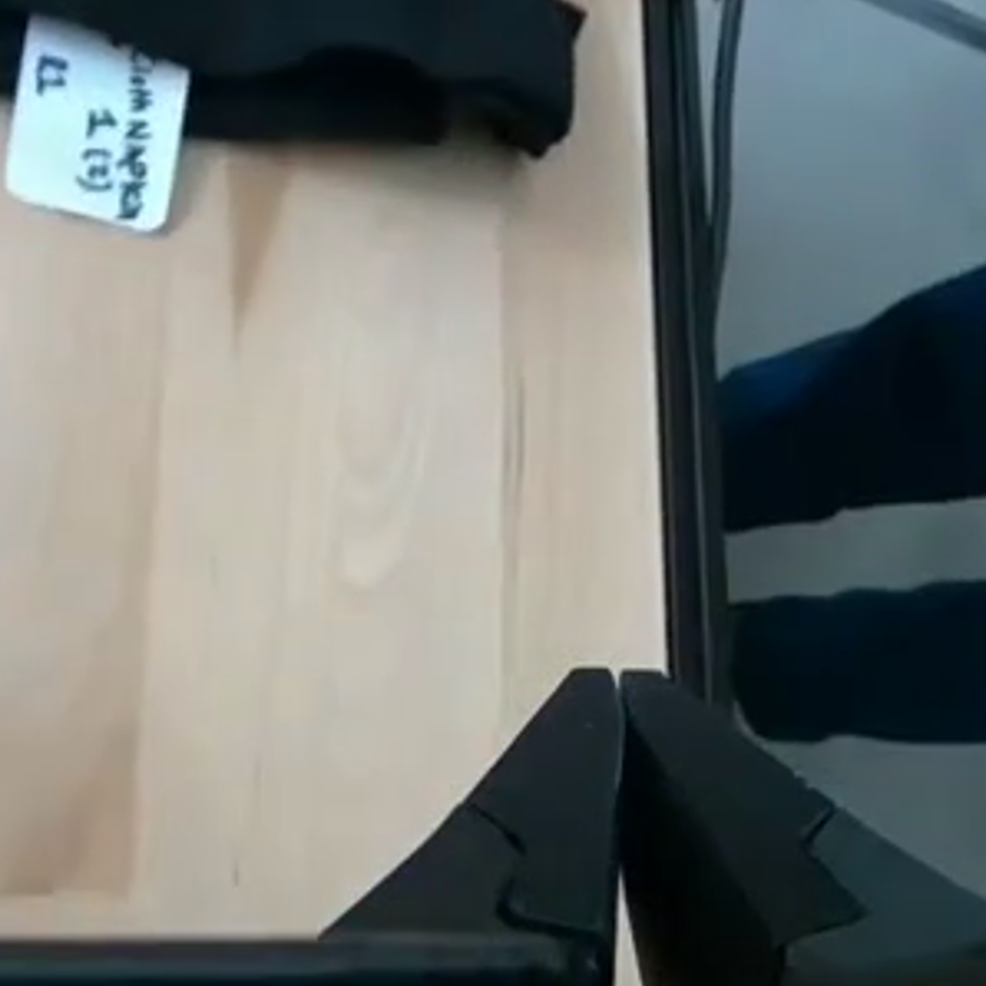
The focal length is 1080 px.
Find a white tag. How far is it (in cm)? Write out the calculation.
Pixel: (100, 97)
Endpoints: (82, 214), (111, 41)
Apparent size = sqrt((111 - 82)**2 + (214 - 41)**2) = 175 px
Real size ~ 4.2 cm
Depth = focal length * real size / apparent size = 1080 * 4.2 / 175 = 25.9 cm
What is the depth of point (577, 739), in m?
0.087
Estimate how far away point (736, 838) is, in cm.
7.0
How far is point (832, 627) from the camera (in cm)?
97.3
